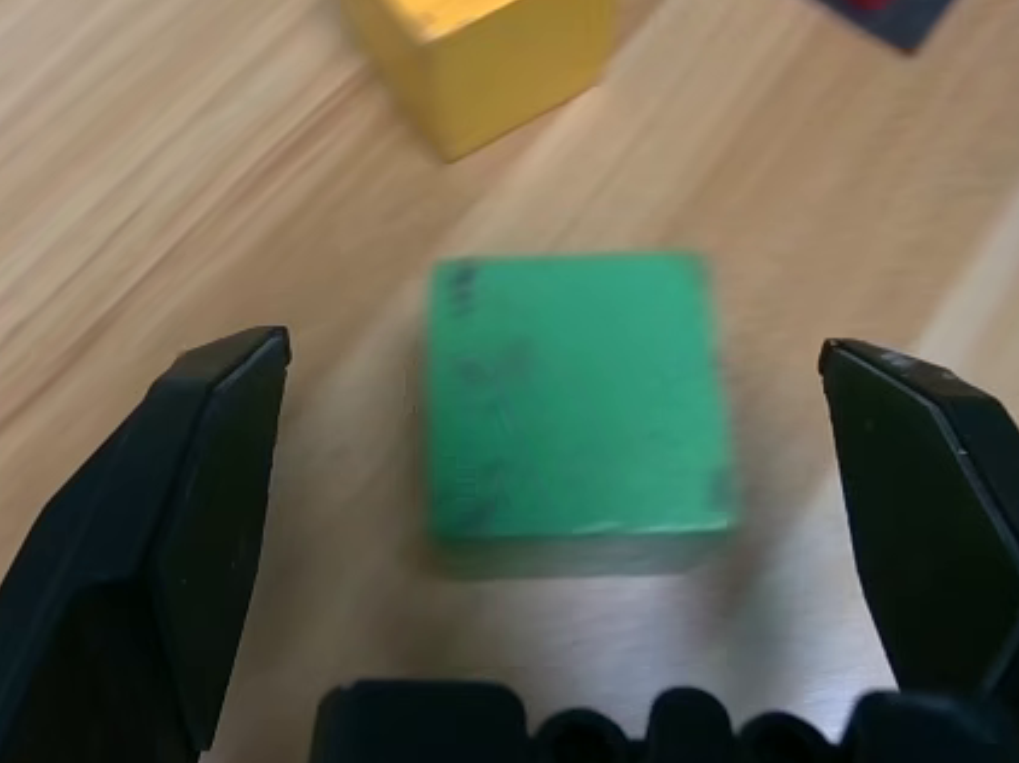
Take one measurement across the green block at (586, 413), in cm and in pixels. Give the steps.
Physical size ≈ 3.9 cm
Edges: (425, 418), (729, 410)
Size in the image = √((729 - 425)² + (418 - 410)²) = 304 px
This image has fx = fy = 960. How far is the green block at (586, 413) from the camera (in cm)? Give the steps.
Distance = focal length · physical size / size in the image = 960 · 3.9 / 304 = 12.3 cm
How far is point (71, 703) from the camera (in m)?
0.070
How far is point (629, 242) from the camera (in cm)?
17.7
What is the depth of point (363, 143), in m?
0.186
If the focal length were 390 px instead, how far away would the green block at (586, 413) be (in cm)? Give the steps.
Distance = focal length · physical size / size in the image = 390 · 3.9 / 304 = 5.0 cm
